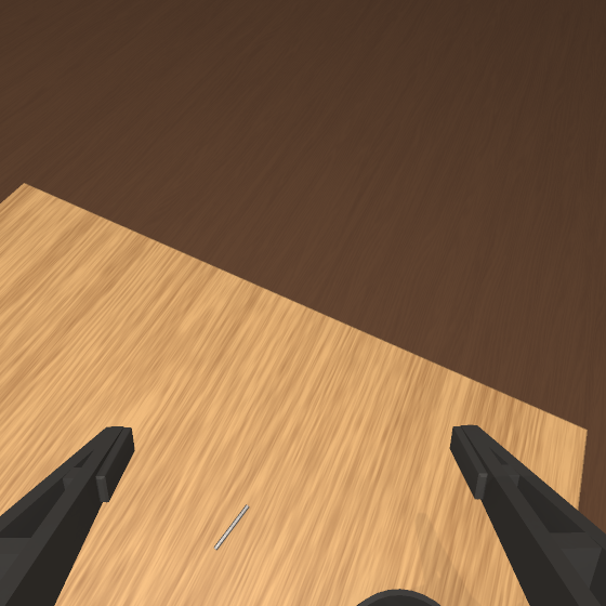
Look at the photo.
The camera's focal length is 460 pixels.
Please compare the spot at x=430, y=195 and the spot at x=371, y=311 and say which is nearer to the camera.

The spot at x=371, y=311, it seems.

Please compare the spot at x=578, y=176 and the spot at x=397, y=446 and say which is nearer to the camera.

The spot at x=397, y=446, it seems.

Please compare the spot at x=342, y=411 and the spot at x=202, y=265 and say which is nearer to the camera.

The spot at x=342, y=411, it seems.

the depth at the spot at x=463, y=485? [cm] No need to be exact.

Looks like 38cm.

Based on this photo, what's the distance between the spot at x=463, y=485 and the spot at x=371, y=311? [cm] No need to be exact.

They're about 98cm apart.

Using depth, how far is the spot at x=202, y=265 from the spot at x=397, y=446? [cm] No need to be exact.

I get 26cm.

